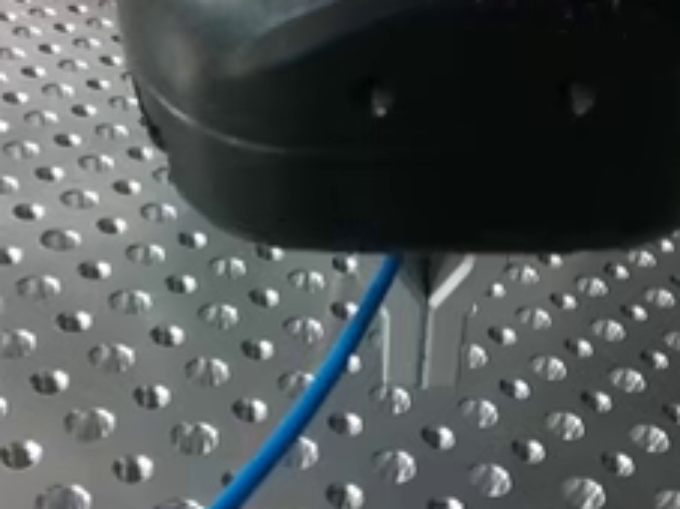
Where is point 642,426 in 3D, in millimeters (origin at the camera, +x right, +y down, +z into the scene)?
(69, 39, 206)

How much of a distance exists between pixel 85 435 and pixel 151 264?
0.06 meters

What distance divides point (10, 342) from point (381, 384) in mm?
79

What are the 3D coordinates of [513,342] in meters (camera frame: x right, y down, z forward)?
(0.043, 0.022, 0.223)

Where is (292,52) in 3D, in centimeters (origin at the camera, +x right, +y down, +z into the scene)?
(-0.4, -1.7, 7.6)

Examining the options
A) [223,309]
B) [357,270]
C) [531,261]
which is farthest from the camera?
[531,261]

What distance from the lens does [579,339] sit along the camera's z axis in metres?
0.23

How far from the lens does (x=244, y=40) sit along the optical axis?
0.08 meters

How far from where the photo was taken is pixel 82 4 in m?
0.35

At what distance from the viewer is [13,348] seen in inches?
7.45

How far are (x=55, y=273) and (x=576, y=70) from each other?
0.16 m

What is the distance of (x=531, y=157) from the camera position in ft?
0.27

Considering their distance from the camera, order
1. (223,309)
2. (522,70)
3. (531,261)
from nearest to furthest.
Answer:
1. (522,70)
2. (223,309)
3. (531,261)

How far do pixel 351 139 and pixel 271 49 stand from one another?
1.1 centimetres

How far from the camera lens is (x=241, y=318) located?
0.21 m

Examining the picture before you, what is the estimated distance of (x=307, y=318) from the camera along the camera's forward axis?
0.21 m

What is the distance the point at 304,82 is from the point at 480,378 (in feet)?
0.47

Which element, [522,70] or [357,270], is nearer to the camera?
[522,70]

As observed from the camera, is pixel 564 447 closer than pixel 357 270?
Yes

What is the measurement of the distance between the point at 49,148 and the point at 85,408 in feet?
0.35

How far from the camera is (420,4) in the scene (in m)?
0.07

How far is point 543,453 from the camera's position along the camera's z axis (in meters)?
0.19

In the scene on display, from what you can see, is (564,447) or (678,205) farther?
(564,447)
